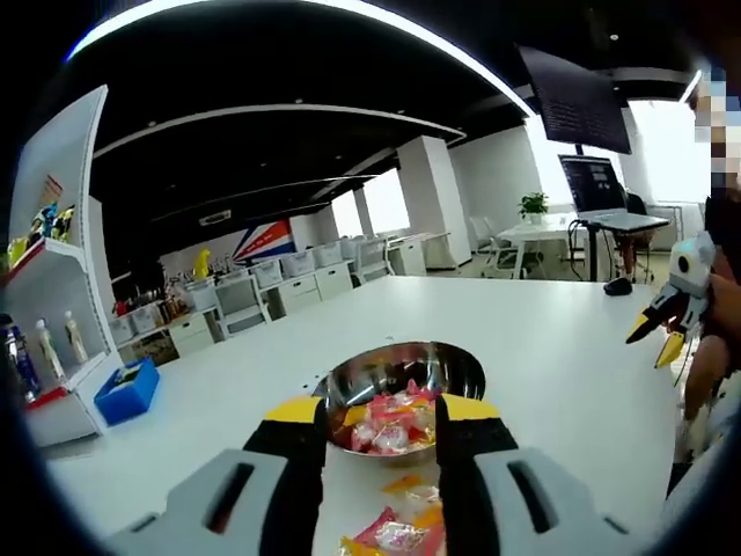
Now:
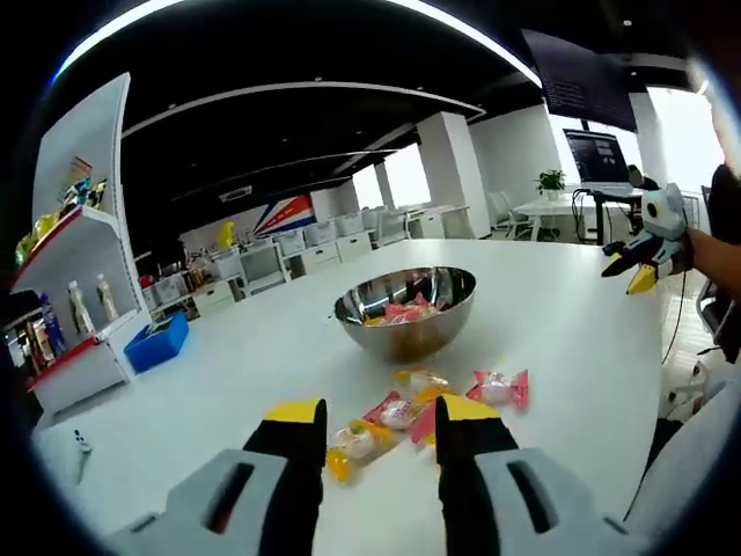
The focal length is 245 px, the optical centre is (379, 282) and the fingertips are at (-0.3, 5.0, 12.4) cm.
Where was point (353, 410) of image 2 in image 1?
[343, 526]
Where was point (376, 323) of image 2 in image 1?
[361, 418]
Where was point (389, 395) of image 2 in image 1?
[383, 513]
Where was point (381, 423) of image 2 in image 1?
[376, 545]
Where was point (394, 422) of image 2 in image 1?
[390, 547]
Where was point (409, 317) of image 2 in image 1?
[403, 424]
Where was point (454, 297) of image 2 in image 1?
[454, 385]
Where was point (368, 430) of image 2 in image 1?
[362, 550]
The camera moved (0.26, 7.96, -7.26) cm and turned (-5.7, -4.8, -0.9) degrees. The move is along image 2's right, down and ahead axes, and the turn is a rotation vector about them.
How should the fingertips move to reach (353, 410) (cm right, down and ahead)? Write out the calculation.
Match in image 1: (343, 526)
Lens distortion: too large to triangulate
Estimated depth ≈ 25.5 cm
Right of the camera ≈ -3.0 cm
Down from the camera ≈ 14.9 cm
From the fingertips = (right, down, depth) - fingertips = (-3.0, 14.9, 25.5) - (-0.3, 5.0, 12.4) = (-2.7, 9.9, 13.1) cm
Would the fingertips close on that exact spot? no
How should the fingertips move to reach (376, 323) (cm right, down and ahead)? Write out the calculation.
Match in image 1: (361, 418)
Lens distortion: too large to triangulate
Estimated depth ≈ 35.8 cm
Right of the camera ≈ -0.4 cm
Down from the camera ≈ 6.2 cm
From the fingertips = (right, down, depth) - fingertips = (-0.4, 6.2, 35.8) - (-0.3, 5.0, 12.4) = (-0.1, 1.2, 23.4) cm
Would the fingertips close on that exact spot? no
